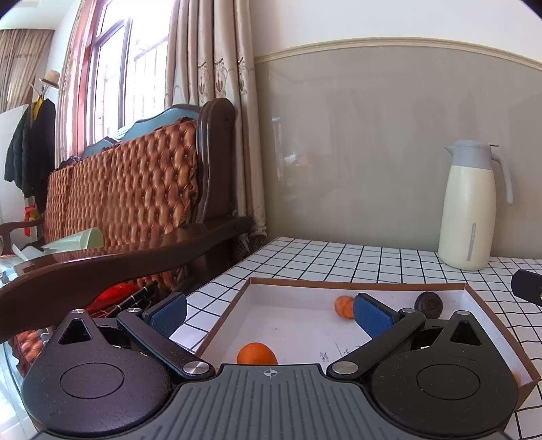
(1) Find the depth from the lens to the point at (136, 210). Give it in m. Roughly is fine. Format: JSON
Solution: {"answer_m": 0.69}
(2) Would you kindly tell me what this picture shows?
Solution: A black gripper is in front of a pale, open container of round fruit on a white table with a dark grid pattern, with a light-coloured jug and a brown tufted leather seat back nearby.
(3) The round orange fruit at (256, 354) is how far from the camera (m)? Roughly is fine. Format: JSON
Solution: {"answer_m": 0.22}
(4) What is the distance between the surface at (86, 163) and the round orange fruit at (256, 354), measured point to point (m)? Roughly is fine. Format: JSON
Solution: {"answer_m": 1.18}
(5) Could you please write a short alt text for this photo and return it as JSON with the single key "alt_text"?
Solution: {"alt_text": "A black gripper in front of a pale, shallow container holding round fruit on a table with a grid pattern, with a jug behind it."}
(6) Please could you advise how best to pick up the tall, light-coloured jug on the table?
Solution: Grip its side handle and keep it upright.
